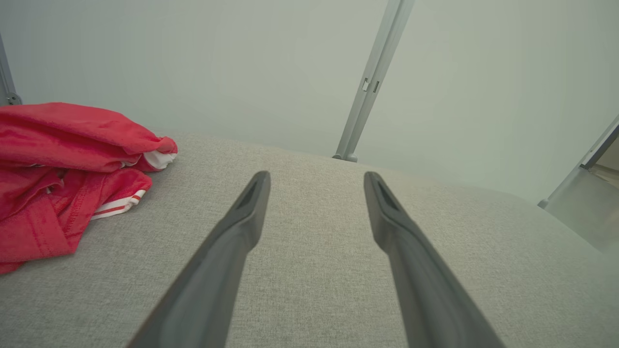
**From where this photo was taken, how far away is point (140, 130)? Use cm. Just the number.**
25.8

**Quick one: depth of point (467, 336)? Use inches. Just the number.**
1.9

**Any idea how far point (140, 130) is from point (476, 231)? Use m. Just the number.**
0.496

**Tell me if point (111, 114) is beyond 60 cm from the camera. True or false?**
false

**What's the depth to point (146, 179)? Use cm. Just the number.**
25.9

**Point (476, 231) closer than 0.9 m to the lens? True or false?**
true

